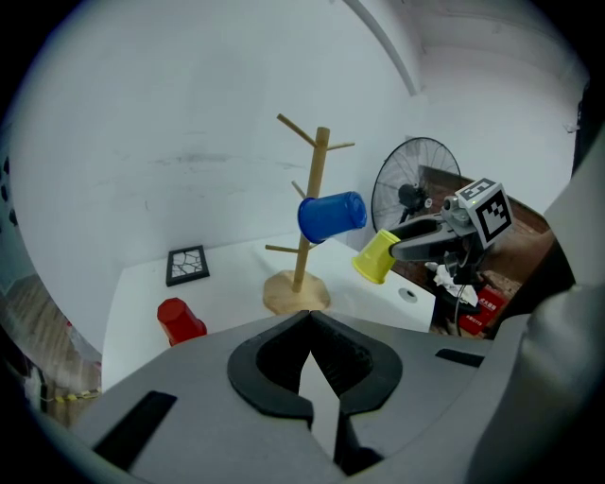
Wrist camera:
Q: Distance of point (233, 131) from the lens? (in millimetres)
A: The camera is separated from point (233, 131) by 334 millimetres.
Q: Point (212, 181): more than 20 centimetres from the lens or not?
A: Yes
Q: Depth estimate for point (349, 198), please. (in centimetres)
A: Seen from the camera, point (349, 198) lies at a depth of 15.8 centimetres.
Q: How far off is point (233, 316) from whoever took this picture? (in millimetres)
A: Point (233, 316) sits 250 millimetres from the camera.
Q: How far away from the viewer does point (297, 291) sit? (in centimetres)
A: In camera coordinates, point (297, 291) has a depth of 32.5 centimetres.
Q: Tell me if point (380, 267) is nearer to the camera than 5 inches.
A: No
